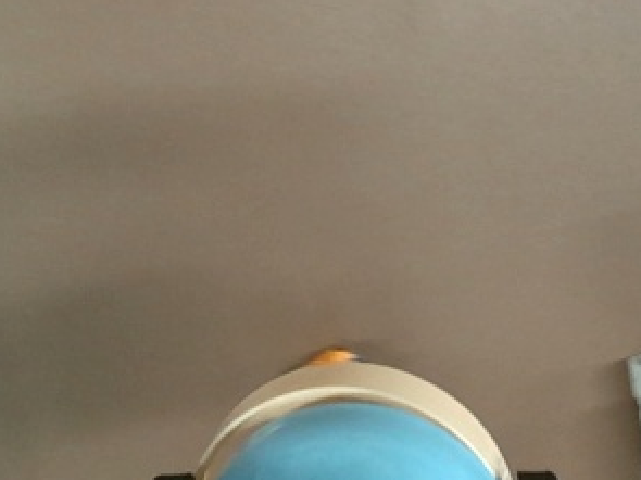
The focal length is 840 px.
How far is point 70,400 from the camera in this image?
0.395 metres

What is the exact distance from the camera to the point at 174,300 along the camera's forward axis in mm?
384

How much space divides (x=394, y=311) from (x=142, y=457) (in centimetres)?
13.4

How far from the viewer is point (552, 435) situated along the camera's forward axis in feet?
1.312

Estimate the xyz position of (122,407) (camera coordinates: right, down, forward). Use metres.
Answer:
(-0.088, 0.076, 0.396)

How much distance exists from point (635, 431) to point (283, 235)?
196 millimetres

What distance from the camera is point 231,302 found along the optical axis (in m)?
0.384

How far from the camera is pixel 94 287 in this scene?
382mm

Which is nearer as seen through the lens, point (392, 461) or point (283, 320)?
point (392, 461)

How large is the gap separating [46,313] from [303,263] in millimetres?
114

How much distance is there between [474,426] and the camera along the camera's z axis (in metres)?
0.151

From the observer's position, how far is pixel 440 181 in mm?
371

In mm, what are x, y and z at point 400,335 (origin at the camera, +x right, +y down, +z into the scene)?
(38, 44, 388)

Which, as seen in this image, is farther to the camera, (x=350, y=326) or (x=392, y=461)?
(x=350, y=326)

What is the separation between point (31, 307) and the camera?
1.261ft

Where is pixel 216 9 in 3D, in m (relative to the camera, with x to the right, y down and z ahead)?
(-0.043, -0.097, 0.354)

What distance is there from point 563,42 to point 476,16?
40 millimetres

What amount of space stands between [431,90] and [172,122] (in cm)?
11.2

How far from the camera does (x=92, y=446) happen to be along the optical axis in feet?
1.312

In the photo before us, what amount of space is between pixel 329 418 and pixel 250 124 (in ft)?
0.791
